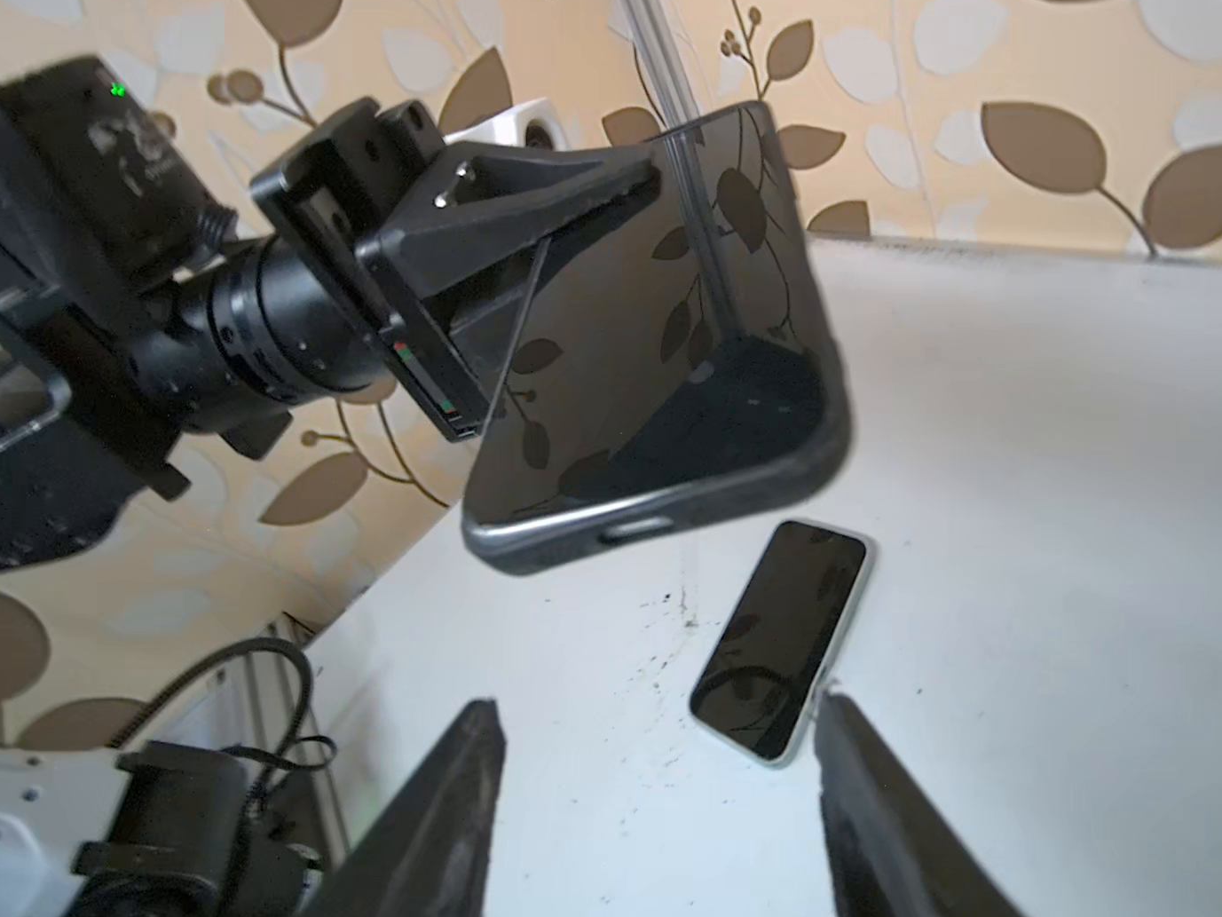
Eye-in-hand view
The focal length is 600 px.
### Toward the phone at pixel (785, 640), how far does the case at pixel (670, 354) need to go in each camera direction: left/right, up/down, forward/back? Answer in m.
0.079 m to the right; 0.156 m down; 0.265 m forward

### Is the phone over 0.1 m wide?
no

